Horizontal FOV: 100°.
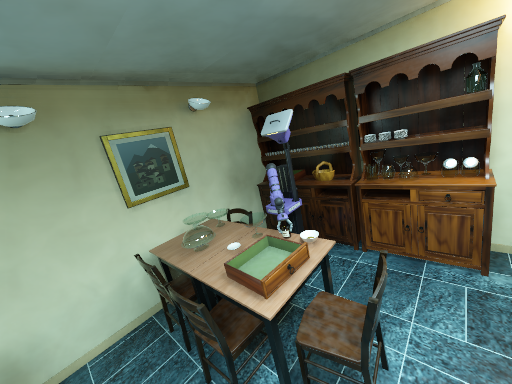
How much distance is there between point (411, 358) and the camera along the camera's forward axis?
1443mm

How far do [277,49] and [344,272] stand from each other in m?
2.473

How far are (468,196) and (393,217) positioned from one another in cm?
61.8

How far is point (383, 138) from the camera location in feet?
7.478

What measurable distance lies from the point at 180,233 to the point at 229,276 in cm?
136.4

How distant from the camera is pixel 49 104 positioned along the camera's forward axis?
5.749 ft

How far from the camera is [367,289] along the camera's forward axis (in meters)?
2.076

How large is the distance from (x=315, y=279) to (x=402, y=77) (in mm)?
2304

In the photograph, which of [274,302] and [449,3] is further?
[449,3]

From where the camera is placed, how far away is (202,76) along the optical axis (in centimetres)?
253.2

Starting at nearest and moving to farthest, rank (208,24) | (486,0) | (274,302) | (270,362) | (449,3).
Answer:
(274,302)
(208,24)
(270,362)
(486,0)
(449,3)

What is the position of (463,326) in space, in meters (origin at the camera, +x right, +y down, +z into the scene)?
(1.510, 0.979, 1.566)

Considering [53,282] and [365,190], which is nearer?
[53,282]

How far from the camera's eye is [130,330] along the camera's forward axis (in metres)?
2.210

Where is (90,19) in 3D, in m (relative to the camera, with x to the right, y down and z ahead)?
(-0.901, -0.939, 1.171)

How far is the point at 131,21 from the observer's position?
4.147 feet

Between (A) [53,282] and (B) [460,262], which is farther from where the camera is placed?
(B) [460,262]

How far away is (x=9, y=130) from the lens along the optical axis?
160.1 cm

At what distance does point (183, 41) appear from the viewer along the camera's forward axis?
1628 millimetres

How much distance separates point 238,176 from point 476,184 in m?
2.550

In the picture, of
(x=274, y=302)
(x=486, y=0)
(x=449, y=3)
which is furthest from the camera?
(x=449, y=3)

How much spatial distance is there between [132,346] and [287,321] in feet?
4.849

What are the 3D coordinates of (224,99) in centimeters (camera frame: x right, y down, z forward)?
(-44.3, -130.0, 302.3)
